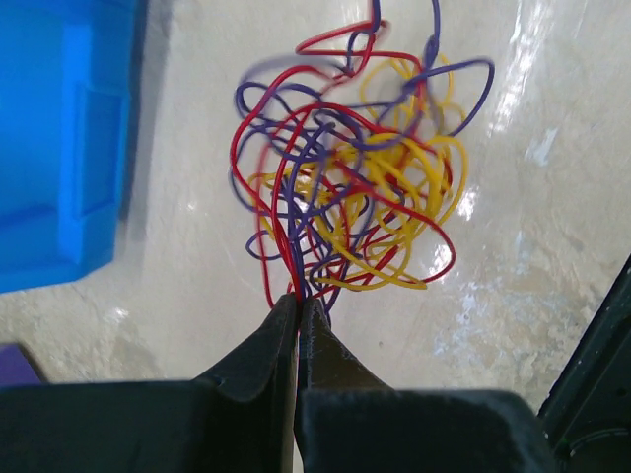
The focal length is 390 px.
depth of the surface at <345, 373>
7.8cm

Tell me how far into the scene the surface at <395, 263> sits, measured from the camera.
24.3cm

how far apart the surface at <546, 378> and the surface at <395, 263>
12.8cm

